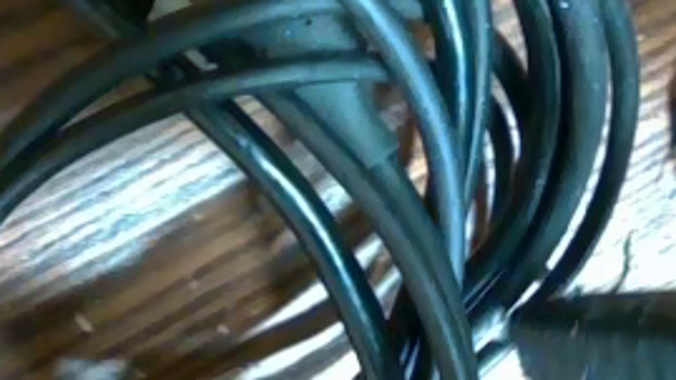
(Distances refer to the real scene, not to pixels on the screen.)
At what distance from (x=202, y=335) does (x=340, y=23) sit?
0.06 meters

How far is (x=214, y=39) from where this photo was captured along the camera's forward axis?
0.09 m

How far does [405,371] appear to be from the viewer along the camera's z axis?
0.356ft

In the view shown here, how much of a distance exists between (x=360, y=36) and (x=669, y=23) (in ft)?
0.22

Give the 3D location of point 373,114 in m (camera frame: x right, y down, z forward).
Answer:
(0.004, -0.009, 0.097)

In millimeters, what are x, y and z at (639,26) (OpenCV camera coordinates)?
(50, -27, 128)

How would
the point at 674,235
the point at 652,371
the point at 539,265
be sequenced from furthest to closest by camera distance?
1. the point at 674,235
2. the point at 539,265
3. the point at 652,371

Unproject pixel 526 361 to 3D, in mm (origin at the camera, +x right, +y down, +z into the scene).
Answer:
(27, 24, 114)

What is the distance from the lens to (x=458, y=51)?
0.311 feet

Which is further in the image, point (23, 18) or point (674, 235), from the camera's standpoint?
point (674, 235)

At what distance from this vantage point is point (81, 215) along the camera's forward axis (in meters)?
0.12

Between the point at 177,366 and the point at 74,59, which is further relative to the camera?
the point at 177,366

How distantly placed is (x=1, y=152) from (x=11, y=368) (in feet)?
0.13

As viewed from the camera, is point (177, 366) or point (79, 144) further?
point (177, 366)

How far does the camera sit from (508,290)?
0.380 feet

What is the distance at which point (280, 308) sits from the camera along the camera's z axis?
0.13 meters

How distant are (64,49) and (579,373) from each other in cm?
7.7

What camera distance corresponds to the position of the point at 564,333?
10.2cm

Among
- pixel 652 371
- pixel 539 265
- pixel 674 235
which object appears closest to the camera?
pixel 652 371

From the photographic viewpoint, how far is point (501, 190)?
11.6 cm

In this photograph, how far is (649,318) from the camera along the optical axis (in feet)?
0.30

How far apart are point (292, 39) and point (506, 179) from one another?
40mm

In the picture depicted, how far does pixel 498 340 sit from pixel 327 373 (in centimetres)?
3.1
